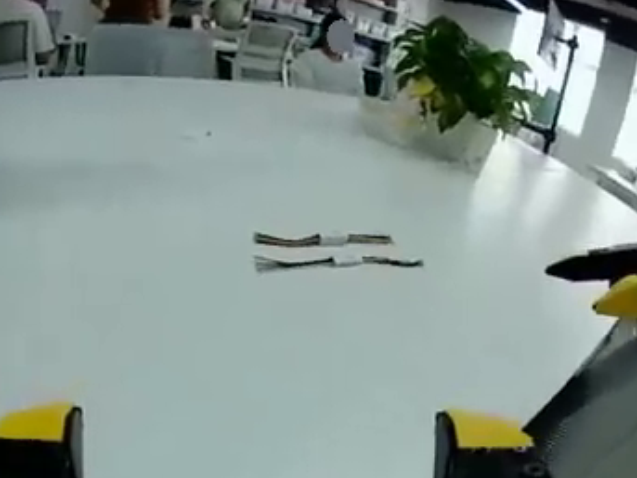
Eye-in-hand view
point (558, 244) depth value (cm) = 59.8
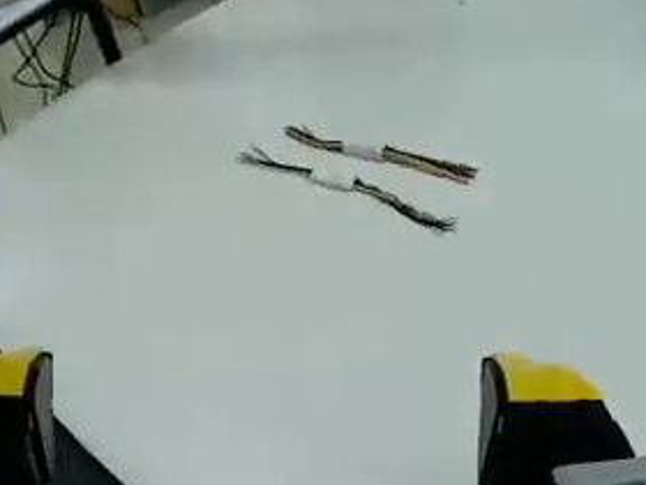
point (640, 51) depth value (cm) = 36.3
